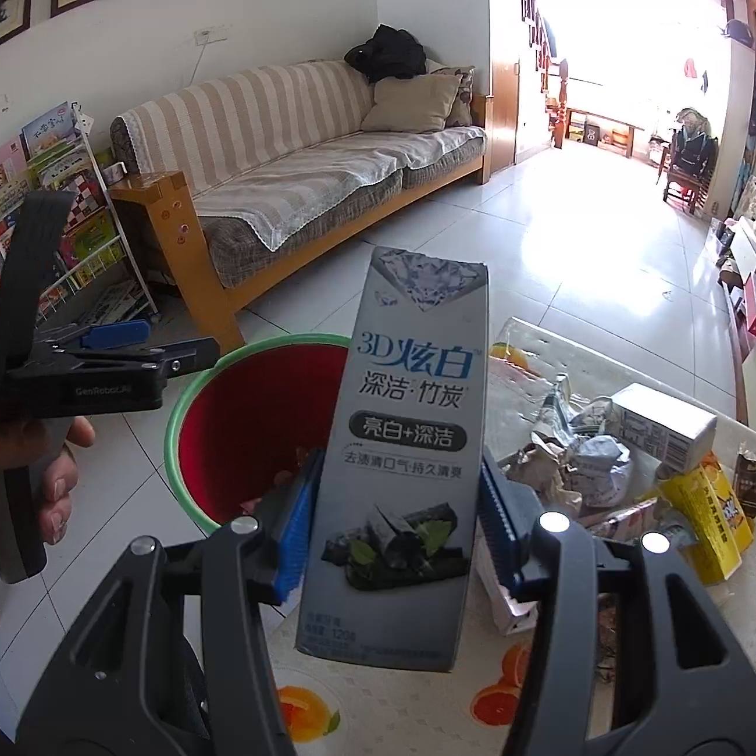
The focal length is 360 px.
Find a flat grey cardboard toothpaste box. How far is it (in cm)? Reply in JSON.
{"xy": [402, 454], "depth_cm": 9.9}
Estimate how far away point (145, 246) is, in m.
1.19
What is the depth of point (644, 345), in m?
1.01
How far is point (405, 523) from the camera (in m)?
0.09
